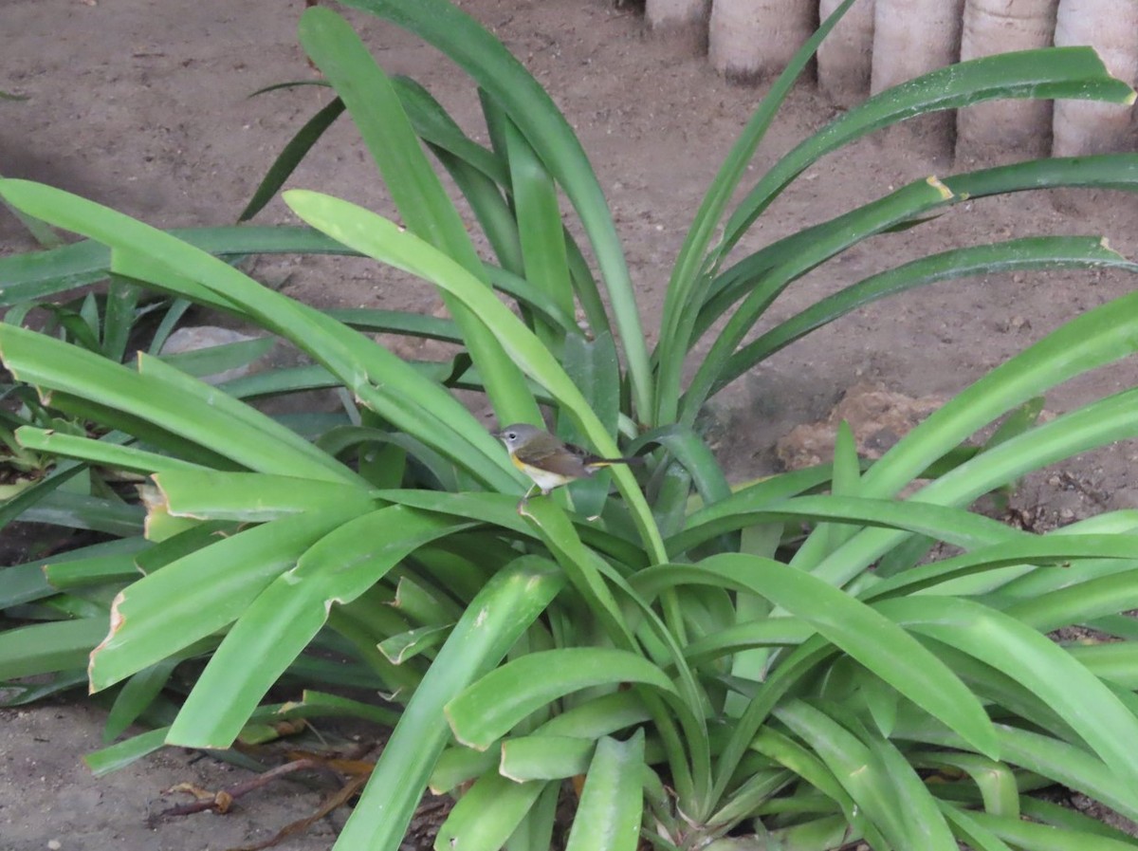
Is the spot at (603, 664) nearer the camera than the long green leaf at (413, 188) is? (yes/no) yes
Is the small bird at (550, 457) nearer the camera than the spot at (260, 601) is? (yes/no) no
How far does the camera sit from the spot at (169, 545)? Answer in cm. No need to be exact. 143 cm.
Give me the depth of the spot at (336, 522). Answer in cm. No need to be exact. It's roughly 130 cm from the lens.
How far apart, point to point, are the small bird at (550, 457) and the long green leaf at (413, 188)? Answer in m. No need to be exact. I'd say 0.28 m.
